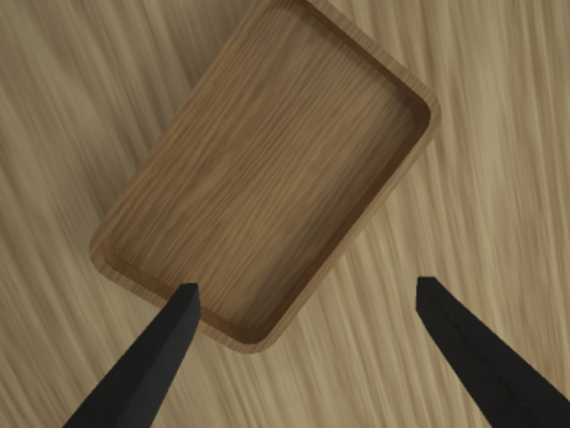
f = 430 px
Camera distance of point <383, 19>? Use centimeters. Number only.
25.2

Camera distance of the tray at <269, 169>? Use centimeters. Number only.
26.6

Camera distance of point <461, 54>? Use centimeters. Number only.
26.2

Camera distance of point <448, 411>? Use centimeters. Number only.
33.4

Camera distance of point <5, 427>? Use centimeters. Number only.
29.7

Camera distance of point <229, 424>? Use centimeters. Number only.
31.6

